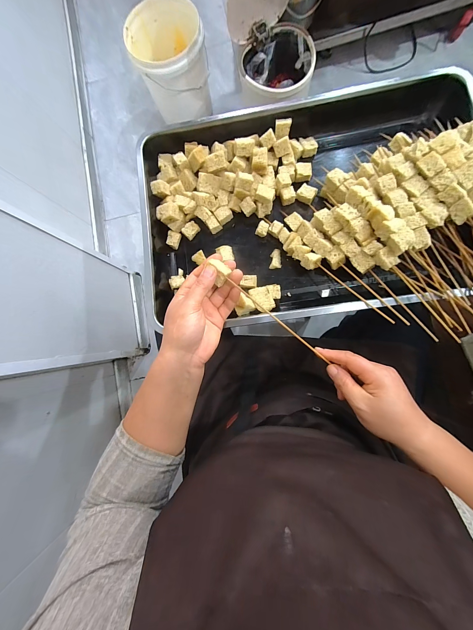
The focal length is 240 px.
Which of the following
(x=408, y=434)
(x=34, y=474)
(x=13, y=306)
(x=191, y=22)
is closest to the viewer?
(x=408, y=434)

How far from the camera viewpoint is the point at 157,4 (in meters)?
0.918

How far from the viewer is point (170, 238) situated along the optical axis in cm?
46.0

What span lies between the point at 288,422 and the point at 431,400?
50.8cm

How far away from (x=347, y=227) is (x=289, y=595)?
1.363ft

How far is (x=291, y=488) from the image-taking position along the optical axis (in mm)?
216

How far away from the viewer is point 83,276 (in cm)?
77.2

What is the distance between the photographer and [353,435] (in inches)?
13.08

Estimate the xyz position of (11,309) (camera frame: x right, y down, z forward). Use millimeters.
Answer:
(-486, -12, 521)

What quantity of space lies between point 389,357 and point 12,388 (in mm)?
886

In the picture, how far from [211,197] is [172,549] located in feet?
1.581

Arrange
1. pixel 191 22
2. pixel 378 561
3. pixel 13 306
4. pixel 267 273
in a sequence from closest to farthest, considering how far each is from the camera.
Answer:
pixel 378 561
pixel 267 273
pixel 13 306
pixel 191 22

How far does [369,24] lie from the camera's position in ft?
3.286

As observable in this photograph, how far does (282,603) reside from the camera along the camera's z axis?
0.143 metres

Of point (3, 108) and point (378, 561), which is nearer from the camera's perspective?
point (378, 561)

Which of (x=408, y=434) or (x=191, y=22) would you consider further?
(x=191, y=22)

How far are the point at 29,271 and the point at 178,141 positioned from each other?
445mm

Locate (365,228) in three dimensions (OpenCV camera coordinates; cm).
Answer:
(19.9, -13.4, 37.2)

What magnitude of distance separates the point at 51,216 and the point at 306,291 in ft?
2.929

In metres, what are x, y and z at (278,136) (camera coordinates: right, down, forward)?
(0.078, -0.337, 0.452)

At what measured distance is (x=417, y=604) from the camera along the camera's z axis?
0.146m

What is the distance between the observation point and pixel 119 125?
1.242 meters
